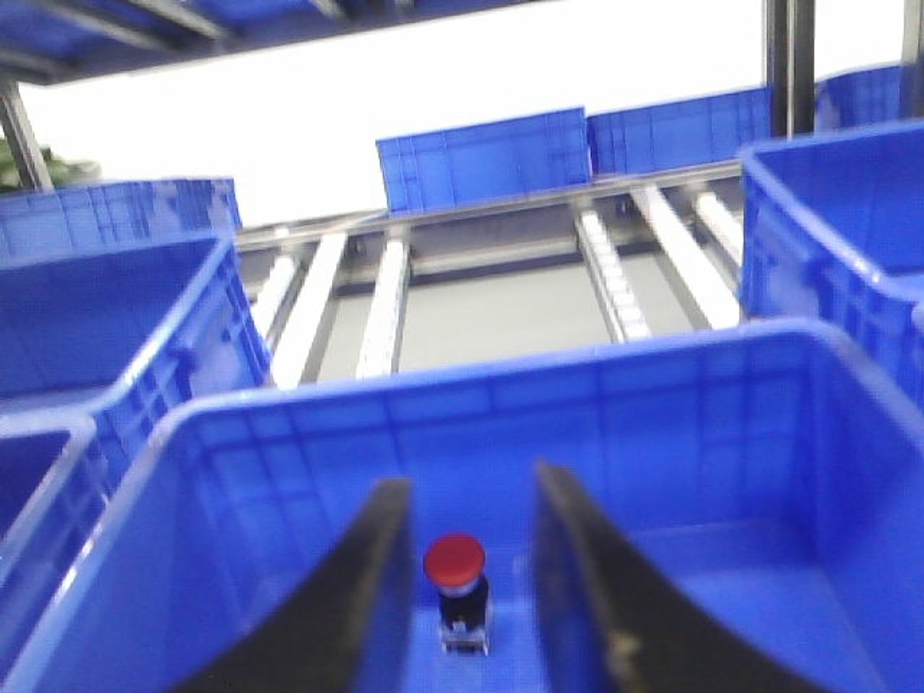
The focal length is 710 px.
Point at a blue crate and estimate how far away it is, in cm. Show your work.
Location: (517, 158)
Edges: (384, 179), (585, 146)
Size in pixels = sqrt((585 - 384)^2 + (179 - 146)^2) = 204 px
True size ≈ 42.0 cm
Depth = focal length * true size / size in pixels = 710 * 42.0 / 204 = 146.2 cm
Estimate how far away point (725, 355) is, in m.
0.450
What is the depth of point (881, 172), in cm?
74.0
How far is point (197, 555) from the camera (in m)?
0.462
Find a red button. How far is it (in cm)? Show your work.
Location: (454, 562)
Edges: (425, 560), (484, 560)
Size in pixels = 484 - 425 = 59 px
True size ≈ 3.7 cm
Depth = focal length * true size / size in pixels = 710 * 3.7 / 59 = 44.5 cm
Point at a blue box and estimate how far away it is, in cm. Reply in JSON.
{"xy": [698, 130], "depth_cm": 180.1}
